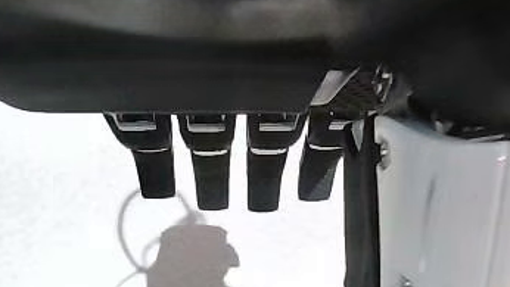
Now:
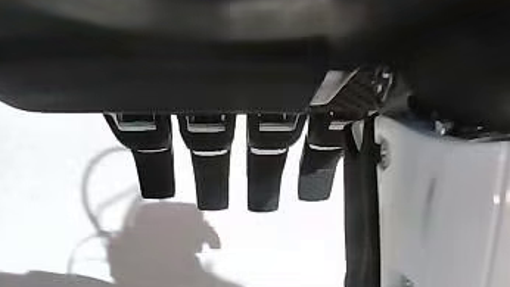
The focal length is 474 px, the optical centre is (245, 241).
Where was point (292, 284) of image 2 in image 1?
out of view
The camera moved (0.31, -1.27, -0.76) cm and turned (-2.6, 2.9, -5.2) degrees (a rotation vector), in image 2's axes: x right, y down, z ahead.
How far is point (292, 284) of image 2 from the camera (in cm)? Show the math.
Same point in image 1: out of view, so can't triangulate
Depth by eye ≈ 61.5 cm
